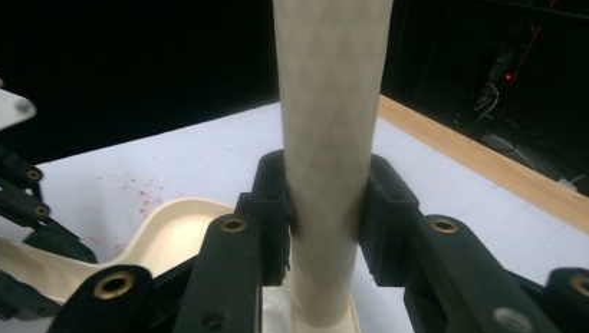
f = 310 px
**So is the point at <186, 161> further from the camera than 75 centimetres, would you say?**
No.

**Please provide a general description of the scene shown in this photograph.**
A black gripper holds an upright, pale object with a faceted pattern above a white work surface. A cream-coloured item with a curved rim lies to the left, near another dark mechanical arm and some reddish marks. The surface has a wooden edge on the right, and the background is mostly dark.

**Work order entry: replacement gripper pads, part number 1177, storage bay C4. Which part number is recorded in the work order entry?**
Part number 1177.

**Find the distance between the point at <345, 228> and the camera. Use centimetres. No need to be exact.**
It's about 9 centimetres away.

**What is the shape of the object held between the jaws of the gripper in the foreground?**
The object is long and roughly cylindrical.

